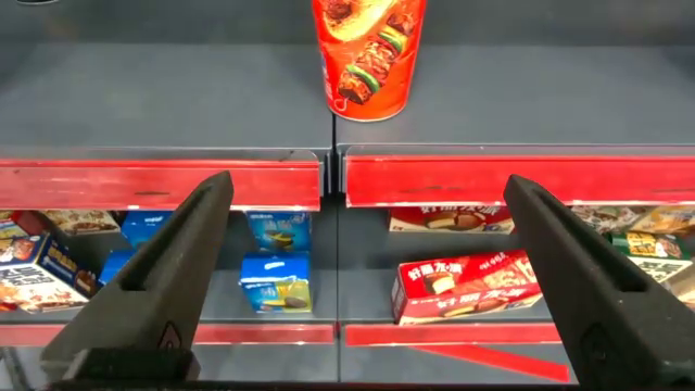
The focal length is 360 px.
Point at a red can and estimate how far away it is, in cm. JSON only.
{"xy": [367, 54], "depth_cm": 22.5}
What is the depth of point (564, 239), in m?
0.09
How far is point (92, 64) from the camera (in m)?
0.32
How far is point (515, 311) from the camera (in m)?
0.53
